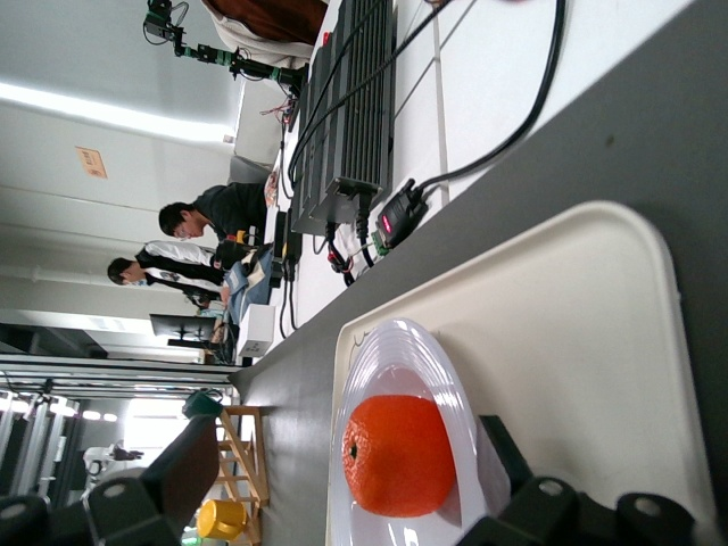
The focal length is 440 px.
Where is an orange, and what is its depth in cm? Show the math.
Pixel: (395, 449)
Opposite edges: (398, 395), (398, 516)
Size in the image = 516 − 395 = 121 px
Physical size ≈ 6.7 cm
Distance = focal length × physical size / size in the image = 440 × 6.7 / 121 = 24.4 cm
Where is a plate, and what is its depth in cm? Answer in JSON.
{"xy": [400, 358], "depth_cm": 29.1}
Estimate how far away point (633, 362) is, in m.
0.165
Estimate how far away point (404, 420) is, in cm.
24.9
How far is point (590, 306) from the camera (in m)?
0.187
